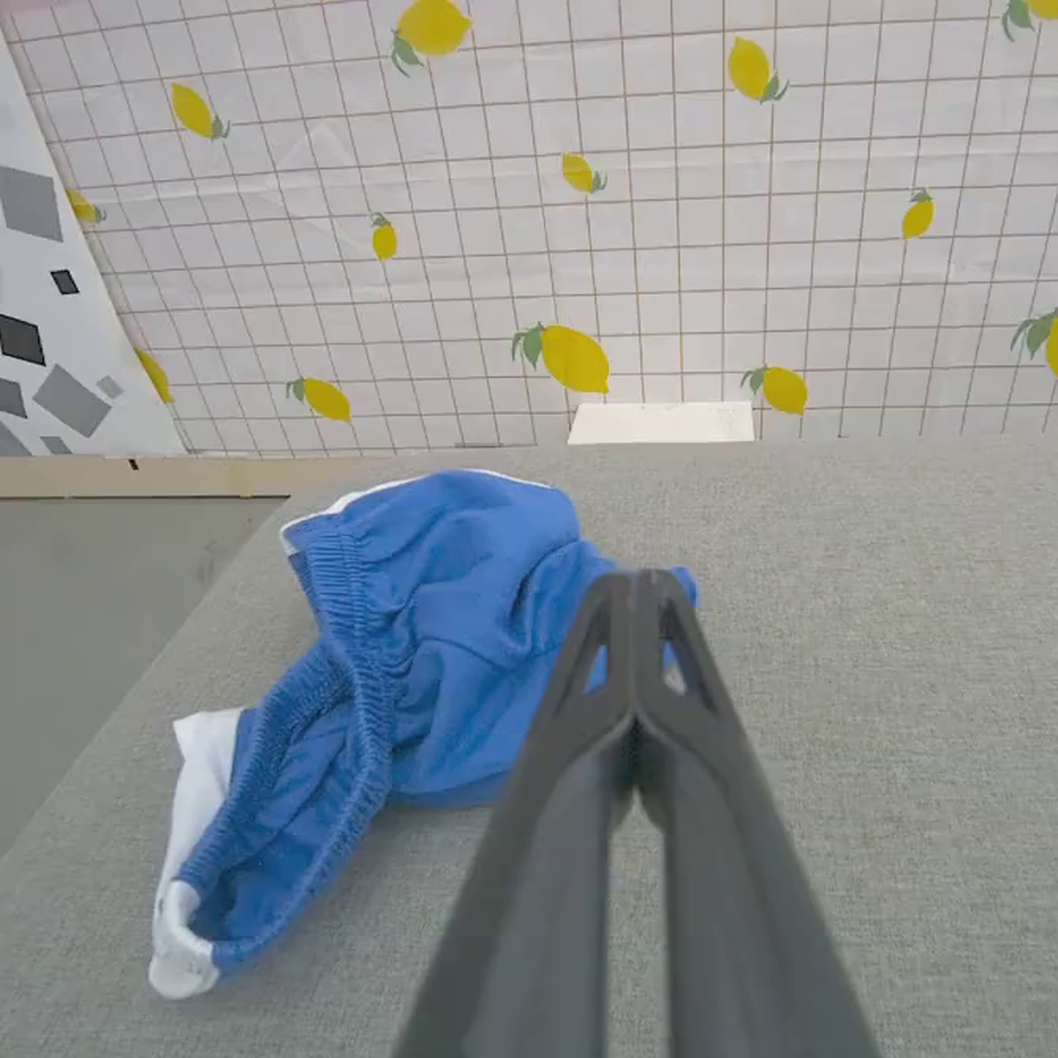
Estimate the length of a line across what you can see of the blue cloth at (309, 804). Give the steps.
Actual size: about 18.3 cm
Opposite edges: (205, 993), (494, 474)
Size in the image = sqrt((494 - 205)^2 + (993 - 474)^2) = 594 px
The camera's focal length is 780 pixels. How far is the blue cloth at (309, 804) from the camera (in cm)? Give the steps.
Distance from the camera = focal length * actual size / size in the image = 780 * 18.3 / 594 = 24.0 cm
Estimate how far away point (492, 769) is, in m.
0.244
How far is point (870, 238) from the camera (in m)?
0.828
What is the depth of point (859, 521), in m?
0.374
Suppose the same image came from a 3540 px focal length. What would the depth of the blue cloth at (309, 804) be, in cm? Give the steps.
Distance from the camera = focal length * actual size / size in the image = 3540 * 18.3 / 594 = 109.1 cm
